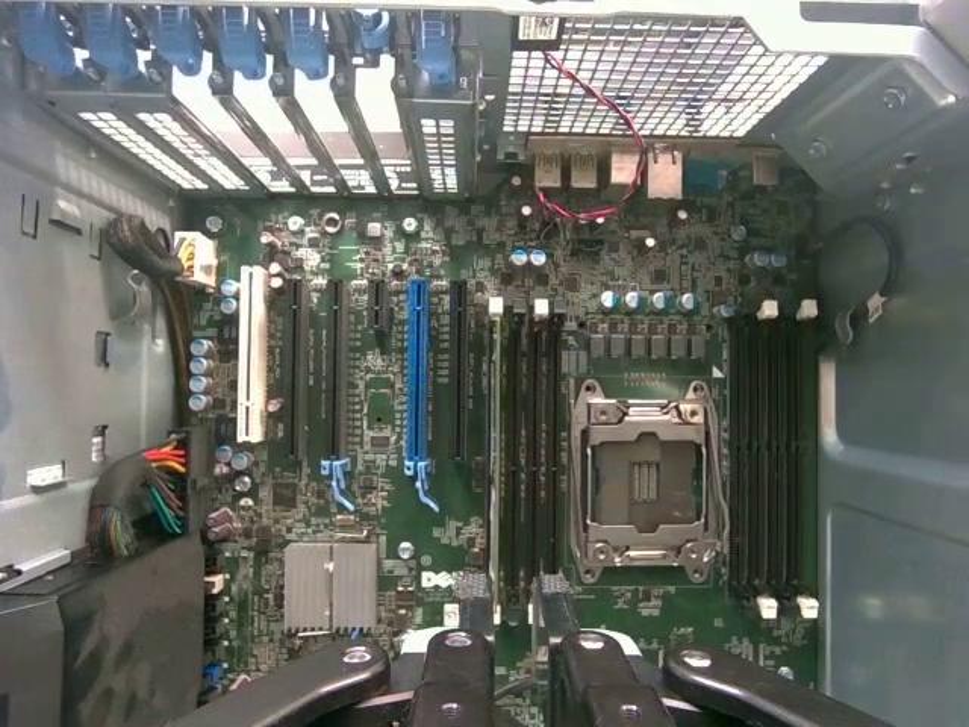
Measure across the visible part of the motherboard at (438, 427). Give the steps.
True span ≈ 30.4 cm
Opposite edges: (214, 429), (810, 425)
Span in the image = √((810 - 214)² + (429 - 425)²) = 596 px
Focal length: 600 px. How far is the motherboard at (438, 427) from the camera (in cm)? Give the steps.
Distance = focal length · true span / span in the image = 600 · 30.4 / 596 = 30.6 cm
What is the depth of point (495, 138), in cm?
27.6
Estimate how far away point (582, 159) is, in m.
0.29
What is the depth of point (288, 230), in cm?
30.4
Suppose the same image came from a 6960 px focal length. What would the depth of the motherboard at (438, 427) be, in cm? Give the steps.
Distance = focal length · true span / span in the image = 6960 · 30.4 / 596 = 355.0 cm
